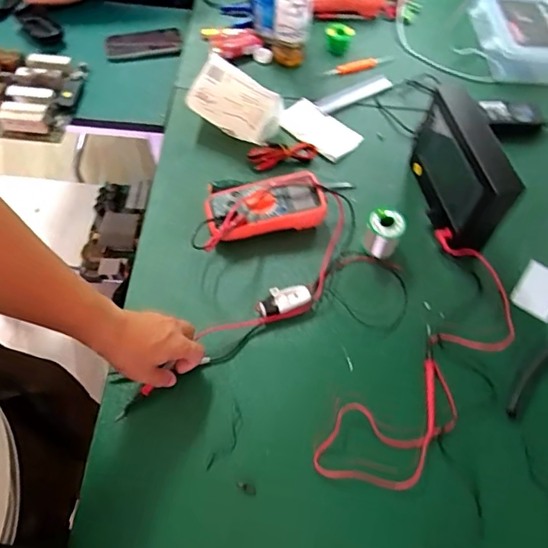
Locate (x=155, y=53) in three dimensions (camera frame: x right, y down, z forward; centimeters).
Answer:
(-23.1, -42.9, 96.2)

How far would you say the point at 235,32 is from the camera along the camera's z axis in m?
0.97

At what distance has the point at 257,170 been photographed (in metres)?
0.81

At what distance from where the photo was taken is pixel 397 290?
2.290 feet

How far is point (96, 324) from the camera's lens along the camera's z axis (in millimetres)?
485

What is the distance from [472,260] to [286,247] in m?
0.27

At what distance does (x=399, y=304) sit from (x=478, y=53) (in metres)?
0.60

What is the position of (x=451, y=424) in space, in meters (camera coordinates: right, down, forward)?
(0.220, 0.188, 0.595)

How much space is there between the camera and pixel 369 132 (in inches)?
33.90

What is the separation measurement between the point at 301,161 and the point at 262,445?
1.520 ft

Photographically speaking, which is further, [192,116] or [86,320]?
[192,116]

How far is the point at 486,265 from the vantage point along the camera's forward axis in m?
0.70

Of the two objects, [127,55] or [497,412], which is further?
[127,55]

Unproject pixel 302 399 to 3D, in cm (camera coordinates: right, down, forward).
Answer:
(3.6, 15.9, 61.5)

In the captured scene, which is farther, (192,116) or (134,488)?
(192,116)

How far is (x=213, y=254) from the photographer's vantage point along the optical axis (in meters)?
0.71

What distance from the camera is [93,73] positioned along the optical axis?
0.93 meters

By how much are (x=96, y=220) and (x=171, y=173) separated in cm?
73.1

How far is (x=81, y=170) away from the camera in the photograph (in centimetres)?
168.6

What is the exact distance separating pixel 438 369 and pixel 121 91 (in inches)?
29.14

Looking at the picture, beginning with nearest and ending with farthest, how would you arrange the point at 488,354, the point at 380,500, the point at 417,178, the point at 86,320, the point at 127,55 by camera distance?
the point at 86,320
the point at 380,500
the point at 488,354
the point at 417,178
the point at 127,55

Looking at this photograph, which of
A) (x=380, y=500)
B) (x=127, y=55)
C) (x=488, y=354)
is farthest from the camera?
(x=127, y=55)

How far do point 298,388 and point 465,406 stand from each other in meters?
0.21
